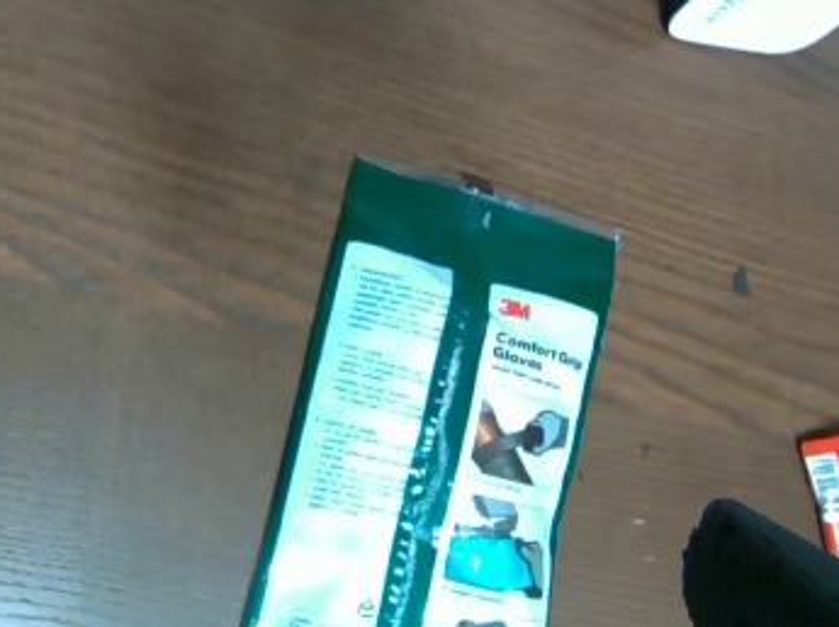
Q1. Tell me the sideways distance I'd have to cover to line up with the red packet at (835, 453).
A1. Right 26.7 centimetres.

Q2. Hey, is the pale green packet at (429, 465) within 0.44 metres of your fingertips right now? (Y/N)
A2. Y.

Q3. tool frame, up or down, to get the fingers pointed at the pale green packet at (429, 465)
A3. Down.

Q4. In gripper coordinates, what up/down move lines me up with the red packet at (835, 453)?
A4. Down 19.7 centimetres.

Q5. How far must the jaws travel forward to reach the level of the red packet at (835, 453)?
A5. ~25.4 centimetres.

